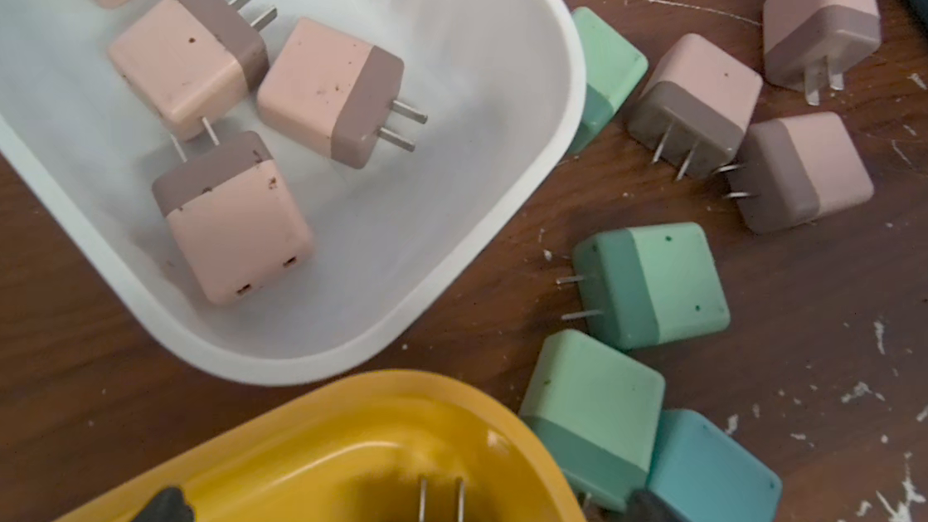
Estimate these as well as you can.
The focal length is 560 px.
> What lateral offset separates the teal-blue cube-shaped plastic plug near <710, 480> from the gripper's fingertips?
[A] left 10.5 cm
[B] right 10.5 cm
B
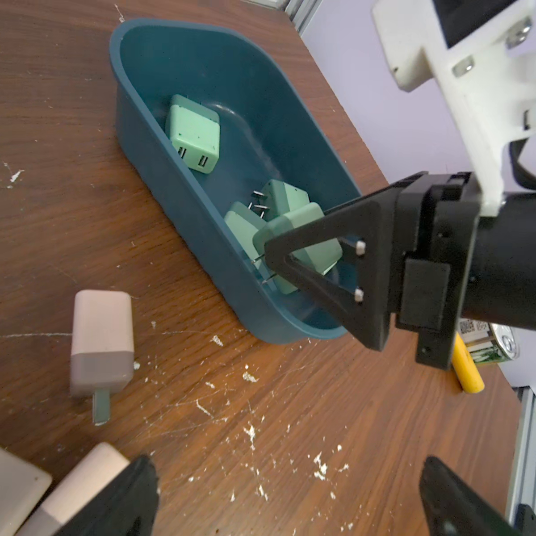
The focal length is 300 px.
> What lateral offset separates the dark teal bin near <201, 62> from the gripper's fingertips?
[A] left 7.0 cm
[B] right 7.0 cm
A
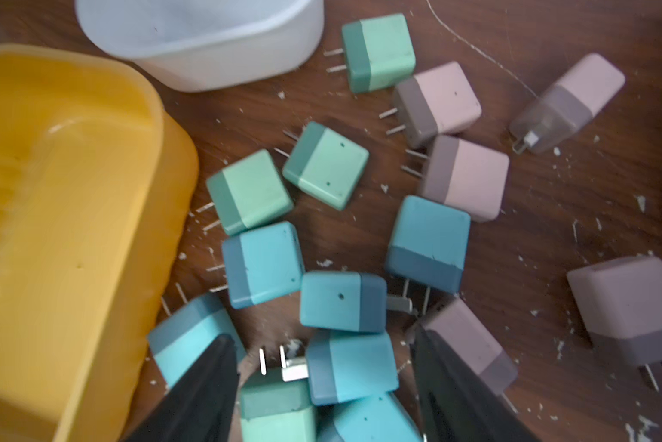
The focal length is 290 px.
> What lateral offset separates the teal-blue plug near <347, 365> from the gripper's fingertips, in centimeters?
right 1.7 cm
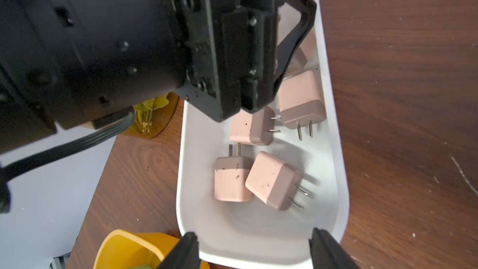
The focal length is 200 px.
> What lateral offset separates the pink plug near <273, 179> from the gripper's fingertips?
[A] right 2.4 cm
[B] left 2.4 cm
A
